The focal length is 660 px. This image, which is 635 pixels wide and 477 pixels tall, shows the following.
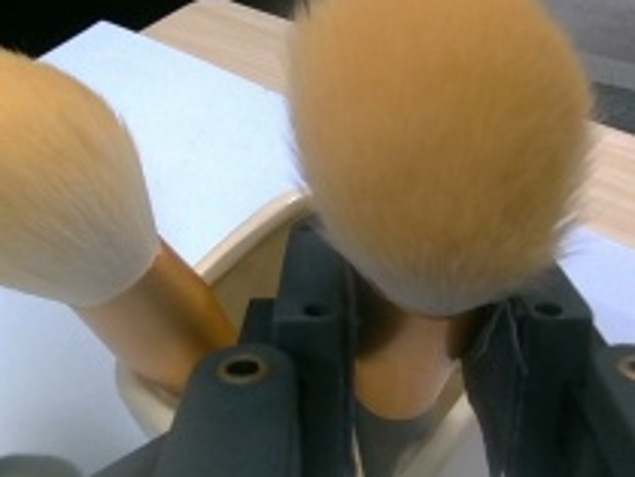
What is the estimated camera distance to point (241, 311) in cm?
18.9

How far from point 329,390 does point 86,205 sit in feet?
0.211

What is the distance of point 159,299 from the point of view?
138mm

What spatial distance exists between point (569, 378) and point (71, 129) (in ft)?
0.301

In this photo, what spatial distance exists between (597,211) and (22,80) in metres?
0.297

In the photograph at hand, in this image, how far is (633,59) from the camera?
138.1 centimetres

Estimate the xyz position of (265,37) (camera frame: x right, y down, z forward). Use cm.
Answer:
(-4.0, -15.7, 51.3)

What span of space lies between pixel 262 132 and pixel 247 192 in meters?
0.052

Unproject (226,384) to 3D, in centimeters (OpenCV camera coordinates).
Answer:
(-0.9, 1.5, 6.9)

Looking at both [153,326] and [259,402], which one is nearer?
[259,402]

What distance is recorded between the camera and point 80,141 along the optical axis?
0.119m

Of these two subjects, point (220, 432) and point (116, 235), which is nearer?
point (220, 432)

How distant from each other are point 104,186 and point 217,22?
0.453 m

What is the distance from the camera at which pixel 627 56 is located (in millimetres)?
1386

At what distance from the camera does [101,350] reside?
0.982ft

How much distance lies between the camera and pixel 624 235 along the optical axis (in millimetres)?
324

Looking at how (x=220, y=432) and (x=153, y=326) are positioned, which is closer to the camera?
(x=220, y=432)

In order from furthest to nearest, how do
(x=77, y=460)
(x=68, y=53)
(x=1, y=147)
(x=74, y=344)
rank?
(x=68, y=53)
(x=74, y=344)
(x=77, y=460)
(x=1, y=147)

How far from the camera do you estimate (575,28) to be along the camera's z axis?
4.602 feet

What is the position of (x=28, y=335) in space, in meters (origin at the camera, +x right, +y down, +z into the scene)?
(-0.133, 0.045, 0.313)

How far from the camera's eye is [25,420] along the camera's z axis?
0.281 meters

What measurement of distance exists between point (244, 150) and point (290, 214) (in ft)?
0.669

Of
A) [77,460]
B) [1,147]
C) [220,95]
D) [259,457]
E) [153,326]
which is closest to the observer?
[259,457]
